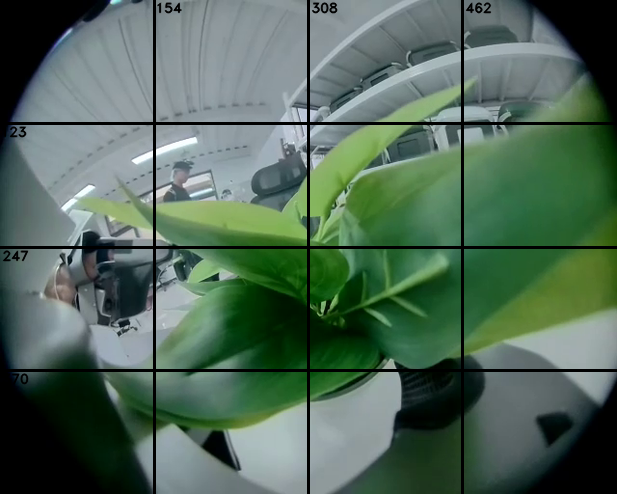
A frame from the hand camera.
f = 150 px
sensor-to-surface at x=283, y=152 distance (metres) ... 1.6
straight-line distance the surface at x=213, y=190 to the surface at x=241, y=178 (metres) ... 0.9
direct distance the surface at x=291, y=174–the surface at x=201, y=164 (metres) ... 4.2
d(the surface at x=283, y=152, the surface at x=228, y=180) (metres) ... 2.9
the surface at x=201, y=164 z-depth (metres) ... 3.1
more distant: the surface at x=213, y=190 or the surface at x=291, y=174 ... surface at x=213, y=190
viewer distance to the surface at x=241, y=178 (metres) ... 3.7
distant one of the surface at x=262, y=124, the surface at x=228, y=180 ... surface at x=228, y=180
